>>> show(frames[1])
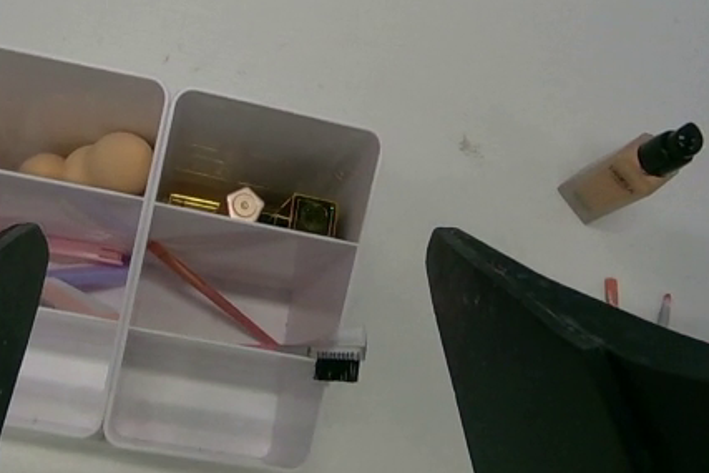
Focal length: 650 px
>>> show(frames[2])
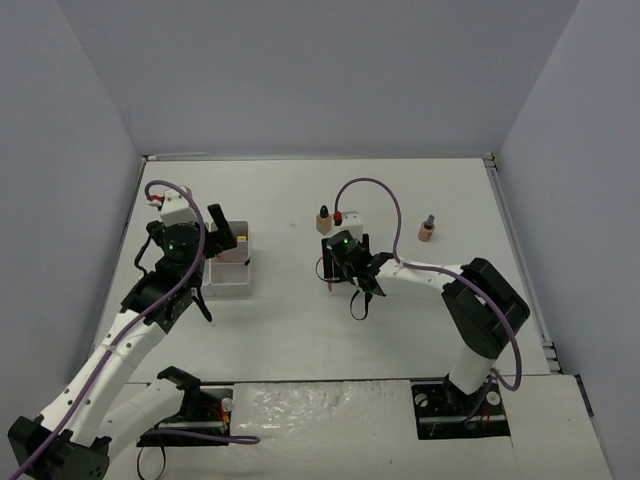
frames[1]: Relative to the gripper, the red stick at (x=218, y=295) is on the left.
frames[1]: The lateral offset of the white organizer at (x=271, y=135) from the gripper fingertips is 1.0 centimetres to the right.
